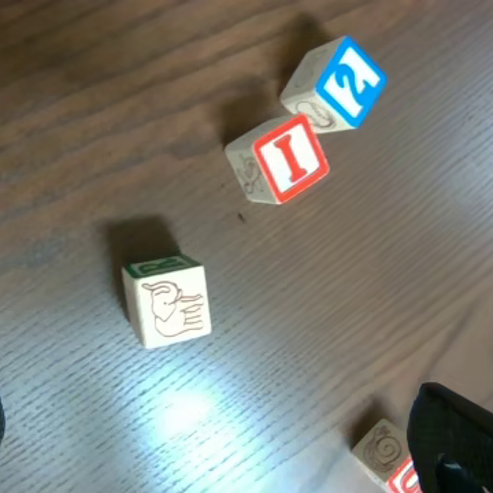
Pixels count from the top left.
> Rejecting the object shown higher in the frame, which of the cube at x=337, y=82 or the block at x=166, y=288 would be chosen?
the block
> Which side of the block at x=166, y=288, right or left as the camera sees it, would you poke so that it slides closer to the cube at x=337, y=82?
left
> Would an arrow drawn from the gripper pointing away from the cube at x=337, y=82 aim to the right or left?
left
